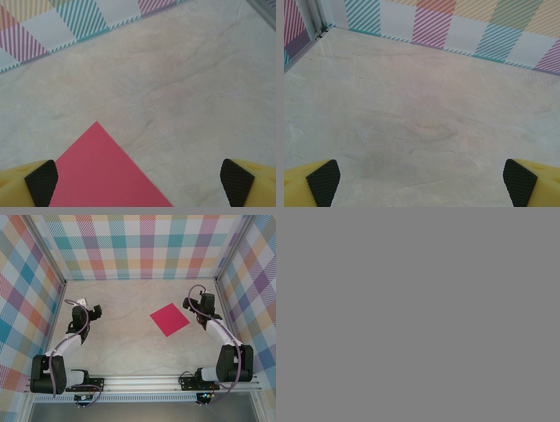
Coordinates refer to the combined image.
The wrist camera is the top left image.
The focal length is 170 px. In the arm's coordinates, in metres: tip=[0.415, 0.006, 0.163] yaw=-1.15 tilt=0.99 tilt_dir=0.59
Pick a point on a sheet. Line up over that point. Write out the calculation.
Sheet: pixel (103, 172)
Spot straight below the gripper: (168, 185)
Error right in the image ≈ -0.095 m
Error up in the image ≈ 0.020 m
Image right, in the arm's axes = (cos(yaw), sin(yaw)) = (cos(-1.15), sin(-1.15)) = (0.408, -0.913)
Image up, in the arm's axes = (-sin(yaw), cos(yaw)) = (0.913, 0.408)
Move = error right × image right + error up × image up = -0.095 × (0.408, -0.913) + 0.020 × (0.913, 0.408) = (-0.020, 0.095) m
Target = tip + move = (0.415, 0.006) + (-0.020, 0.095) = (0.395, 0.101) m
Length of the move = √((-0.020)² + 0.095²) = 0.097 m
Lined up before the move (within 0.02 m)? 0.097 ≥ 0.02, so no
